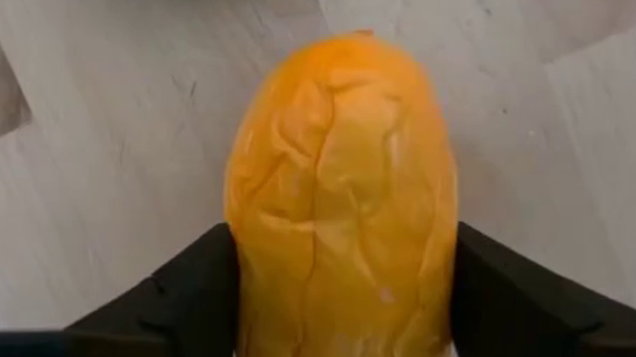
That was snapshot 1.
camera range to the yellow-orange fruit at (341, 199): 82 mm.
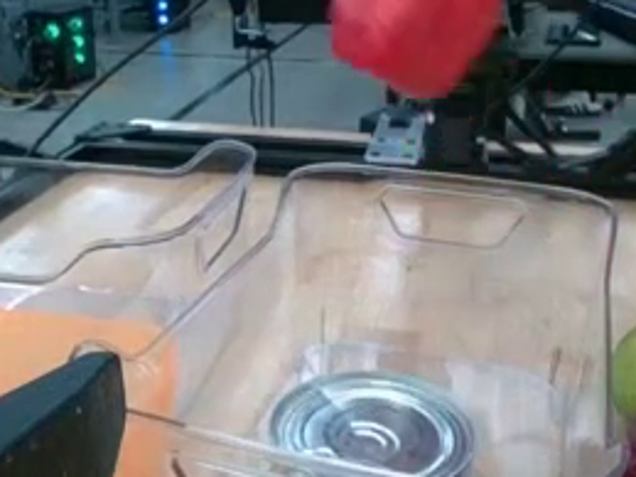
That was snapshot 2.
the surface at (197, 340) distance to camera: 428 mm.
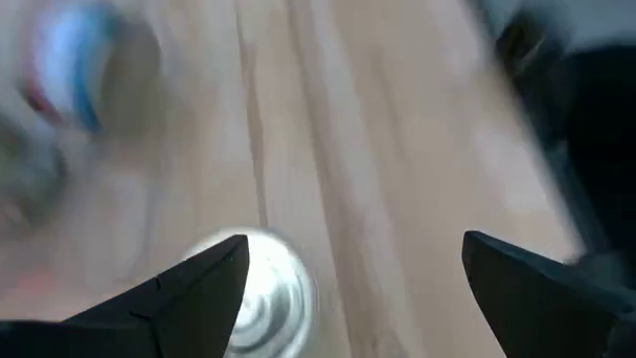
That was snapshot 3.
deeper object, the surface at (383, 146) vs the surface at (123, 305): The surface at (383, 146).
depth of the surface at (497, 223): 263 mm.
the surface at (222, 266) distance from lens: 86 mm.
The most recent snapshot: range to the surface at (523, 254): 84 mm.
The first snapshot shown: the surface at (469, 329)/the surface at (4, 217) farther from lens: The surface at (4, 217).
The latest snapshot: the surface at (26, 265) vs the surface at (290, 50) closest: The surface at (26, 265).
